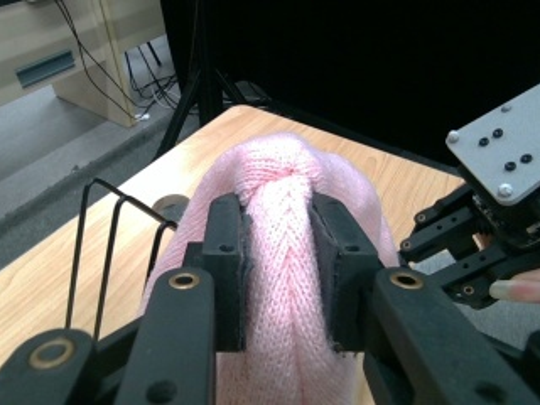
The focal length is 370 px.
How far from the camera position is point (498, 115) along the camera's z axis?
20.1cm

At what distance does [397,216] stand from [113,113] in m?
1.480

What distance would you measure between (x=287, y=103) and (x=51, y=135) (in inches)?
40.89

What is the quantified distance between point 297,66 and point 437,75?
0.489m

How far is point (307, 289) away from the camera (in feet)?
0.278

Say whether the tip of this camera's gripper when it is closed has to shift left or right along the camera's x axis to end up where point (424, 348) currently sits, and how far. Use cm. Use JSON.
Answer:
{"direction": "right", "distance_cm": 2.3}

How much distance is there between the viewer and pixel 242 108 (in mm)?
600

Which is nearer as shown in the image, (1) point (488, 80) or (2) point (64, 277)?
(2) point (64, 277)

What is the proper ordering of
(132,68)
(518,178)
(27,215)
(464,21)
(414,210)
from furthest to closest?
(132,68) → (27,215) → (464,21) → (414,210) → (518,178)

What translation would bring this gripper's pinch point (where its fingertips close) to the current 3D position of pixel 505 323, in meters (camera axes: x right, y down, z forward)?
(0.202, 0.098, 0.221)

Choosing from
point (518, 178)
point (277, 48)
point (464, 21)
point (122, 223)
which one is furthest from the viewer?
point (277, 48)

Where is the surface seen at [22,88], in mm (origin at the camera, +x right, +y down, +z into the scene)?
(-825, -381, 1139)

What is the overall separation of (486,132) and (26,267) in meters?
0.411

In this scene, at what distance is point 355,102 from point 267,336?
4.455 ft

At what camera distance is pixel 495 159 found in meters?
0.192

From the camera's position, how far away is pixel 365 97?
4.299ft

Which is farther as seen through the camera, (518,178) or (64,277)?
(64,277)

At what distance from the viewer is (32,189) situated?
50.02 inches

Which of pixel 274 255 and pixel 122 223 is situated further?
pixel 122 223

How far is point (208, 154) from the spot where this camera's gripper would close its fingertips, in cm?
40.7

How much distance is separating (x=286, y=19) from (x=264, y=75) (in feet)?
0.854

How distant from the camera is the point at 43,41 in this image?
1.131 meters

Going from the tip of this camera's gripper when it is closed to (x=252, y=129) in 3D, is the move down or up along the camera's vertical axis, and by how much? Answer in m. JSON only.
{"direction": "up", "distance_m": 0.118}

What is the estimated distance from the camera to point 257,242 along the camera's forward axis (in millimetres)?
92

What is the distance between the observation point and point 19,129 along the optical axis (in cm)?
154.4

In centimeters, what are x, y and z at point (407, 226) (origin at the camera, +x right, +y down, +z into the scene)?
(15.1, 2.7, 42.1)

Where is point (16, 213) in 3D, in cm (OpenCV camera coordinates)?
(-88.0, 3.8, 118.1)
